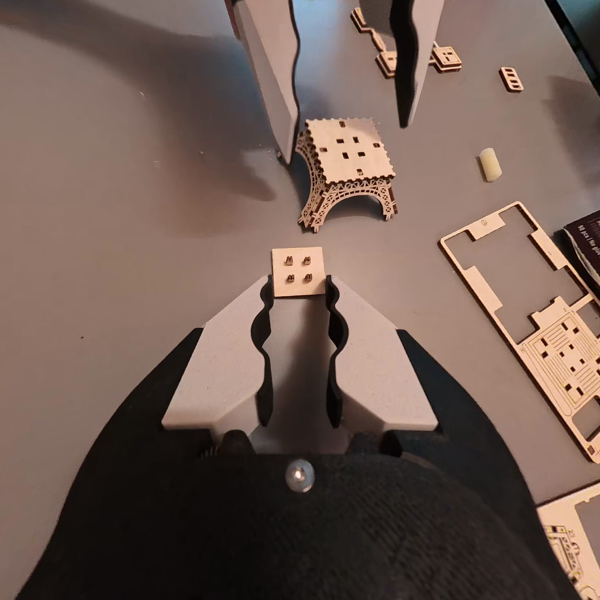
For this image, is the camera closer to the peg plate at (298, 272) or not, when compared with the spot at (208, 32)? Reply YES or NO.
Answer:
YES
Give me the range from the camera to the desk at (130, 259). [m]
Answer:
0.146 metres
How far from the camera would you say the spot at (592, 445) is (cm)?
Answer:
15.4 centimetres
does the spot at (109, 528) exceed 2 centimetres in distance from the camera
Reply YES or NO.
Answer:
YES
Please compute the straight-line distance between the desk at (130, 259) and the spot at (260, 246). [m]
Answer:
0.076 metres
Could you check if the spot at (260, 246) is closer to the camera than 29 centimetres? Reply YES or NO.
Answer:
YES
